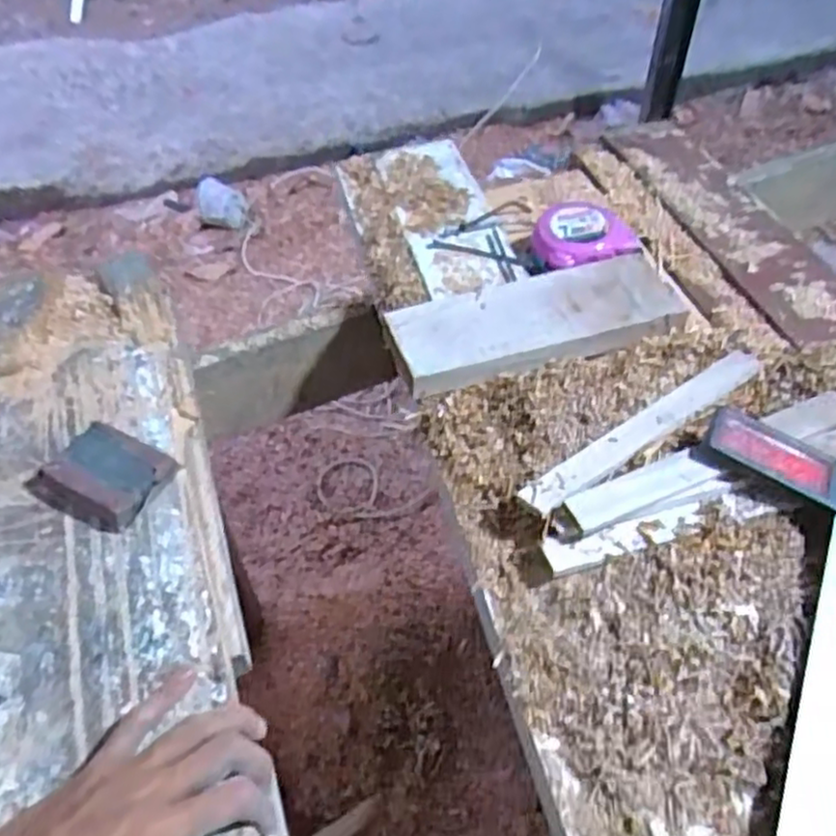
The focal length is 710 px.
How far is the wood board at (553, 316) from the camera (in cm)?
55.3
